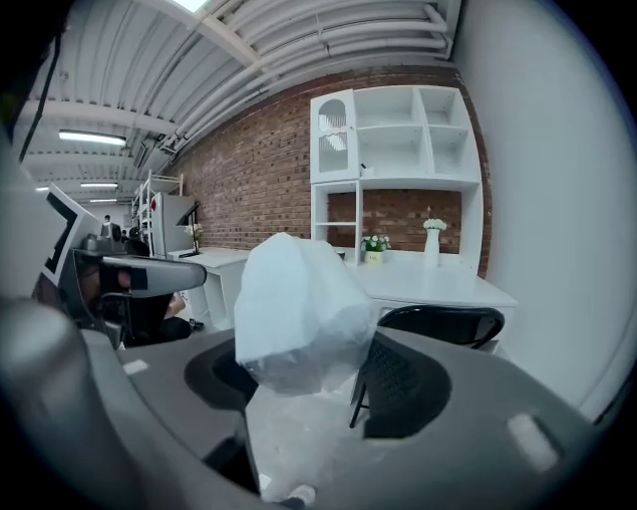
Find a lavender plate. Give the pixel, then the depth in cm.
I can't see the lavender plate here.

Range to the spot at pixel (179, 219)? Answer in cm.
164.4 centimetres

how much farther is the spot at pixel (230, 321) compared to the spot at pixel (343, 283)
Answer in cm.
96.1 centimetres

